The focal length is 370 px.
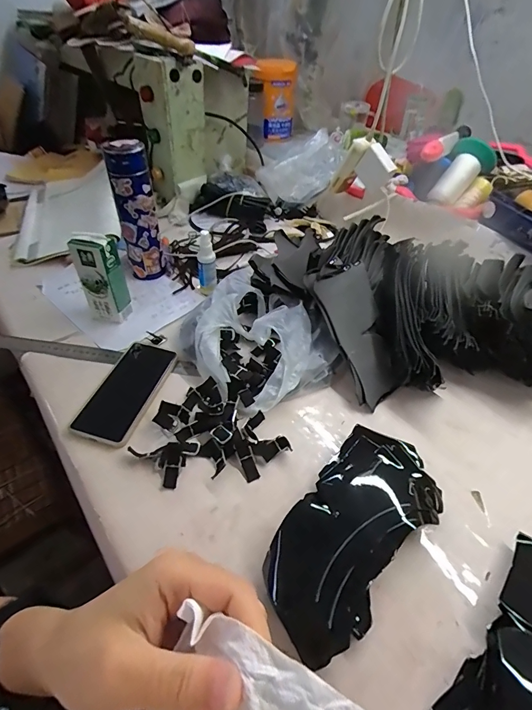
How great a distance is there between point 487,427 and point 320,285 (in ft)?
0.938

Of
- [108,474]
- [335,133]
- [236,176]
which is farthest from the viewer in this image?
[335,133]

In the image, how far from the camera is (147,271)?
26.93 inches

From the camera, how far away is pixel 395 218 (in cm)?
75.5

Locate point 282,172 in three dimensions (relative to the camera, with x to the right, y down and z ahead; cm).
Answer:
(4.1, -44.8, 91.9)

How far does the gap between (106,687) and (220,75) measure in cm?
100.1

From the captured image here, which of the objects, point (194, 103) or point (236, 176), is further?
point (236, 176)

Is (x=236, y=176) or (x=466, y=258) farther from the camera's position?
(x=236, y=176)

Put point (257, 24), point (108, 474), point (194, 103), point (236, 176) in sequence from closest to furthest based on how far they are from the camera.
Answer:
point (108, 474)
point (194, 103)
point (236, 176)
point (257, 24)

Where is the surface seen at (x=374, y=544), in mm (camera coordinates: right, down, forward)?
(100, 173, 342)

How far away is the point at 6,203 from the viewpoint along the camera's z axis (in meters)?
0.830

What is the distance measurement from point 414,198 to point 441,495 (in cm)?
57.9

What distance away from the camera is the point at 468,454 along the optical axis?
1.516 ft

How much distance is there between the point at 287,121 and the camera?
3.674ft

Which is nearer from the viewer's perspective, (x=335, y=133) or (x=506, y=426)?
(x=506, y=426)

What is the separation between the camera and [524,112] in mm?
1580

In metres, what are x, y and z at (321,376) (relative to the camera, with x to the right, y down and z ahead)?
(0.077, 0.030, 0.520)

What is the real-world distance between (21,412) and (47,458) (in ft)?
0.426

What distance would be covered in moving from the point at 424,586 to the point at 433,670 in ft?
0.206

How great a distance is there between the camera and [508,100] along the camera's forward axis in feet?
5.256

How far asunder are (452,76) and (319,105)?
1.003 metres

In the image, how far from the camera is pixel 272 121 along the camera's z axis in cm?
109.2

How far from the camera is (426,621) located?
13.38 inches
